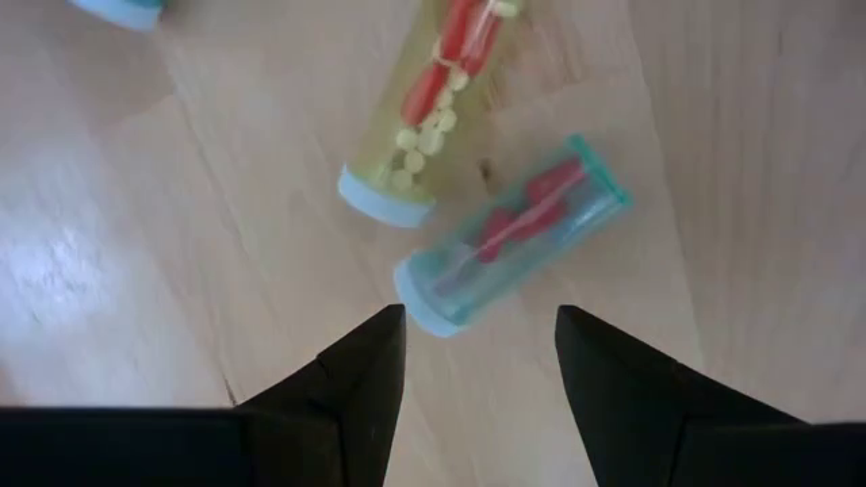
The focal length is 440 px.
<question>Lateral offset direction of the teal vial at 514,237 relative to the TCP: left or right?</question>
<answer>right</answer>
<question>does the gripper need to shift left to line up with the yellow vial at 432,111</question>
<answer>yep</answer>
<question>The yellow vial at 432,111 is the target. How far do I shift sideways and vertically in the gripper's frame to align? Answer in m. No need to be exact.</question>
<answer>0.01 left, 0.05 up</answer>
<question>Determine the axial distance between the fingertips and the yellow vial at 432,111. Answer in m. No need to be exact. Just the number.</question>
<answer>0.04</answer>
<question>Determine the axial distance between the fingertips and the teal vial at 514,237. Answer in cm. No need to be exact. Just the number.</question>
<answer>3</answer>
